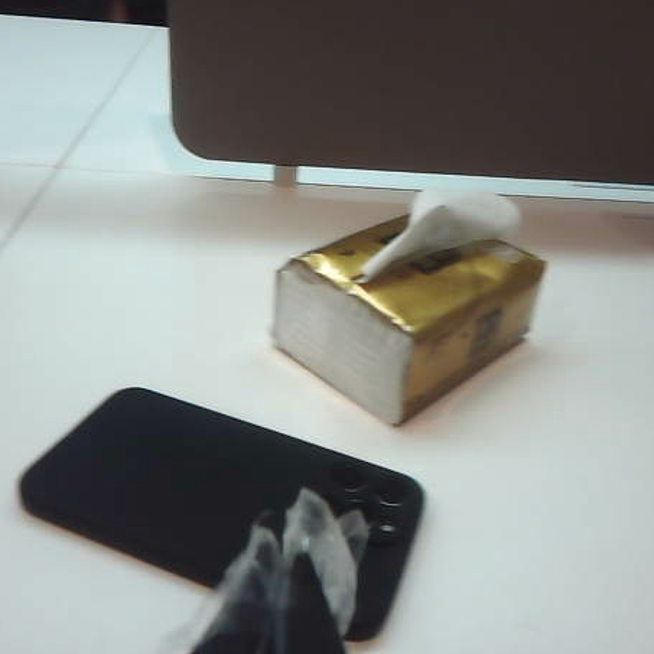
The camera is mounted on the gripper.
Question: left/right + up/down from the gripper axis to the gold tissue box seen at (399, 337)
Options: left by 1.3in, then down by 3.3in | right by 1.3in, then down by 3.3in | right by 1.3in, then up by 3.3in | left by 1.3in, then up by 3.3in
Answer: right by 1.3in, then down by 3.3in

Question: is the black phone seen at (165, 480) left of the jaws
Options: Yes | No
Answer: Yes

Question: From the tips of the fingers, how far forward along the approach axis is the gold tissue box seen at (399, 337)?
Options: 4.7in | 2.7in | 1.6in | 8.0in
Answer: 8.0in

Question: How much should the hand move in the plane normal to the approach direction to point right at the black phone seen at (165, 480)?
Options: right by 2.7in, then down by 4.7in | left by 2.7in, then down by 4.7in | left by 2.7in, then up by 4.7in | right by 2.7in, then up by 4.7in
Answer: left by 2.7in, then down by 4.7in

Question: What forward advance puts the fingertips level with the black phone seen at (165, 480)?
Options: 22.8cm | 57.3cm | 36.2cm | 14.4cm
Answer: 14.4cm

